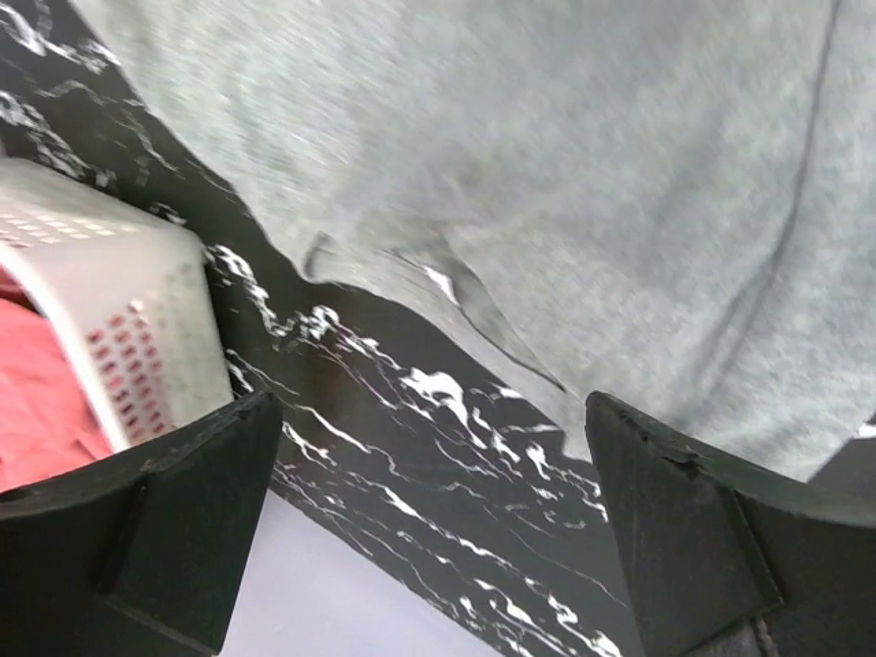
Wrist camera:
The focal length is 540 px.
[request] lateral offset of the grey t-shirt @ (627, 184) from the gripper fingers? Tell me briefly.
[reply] 6.4 cm right, approximately.
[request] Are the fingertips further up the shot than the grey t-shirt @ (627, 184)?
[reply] No.
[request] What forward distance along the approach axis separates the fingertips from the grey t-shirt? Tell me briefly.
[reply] Around 7.1 cm forward.
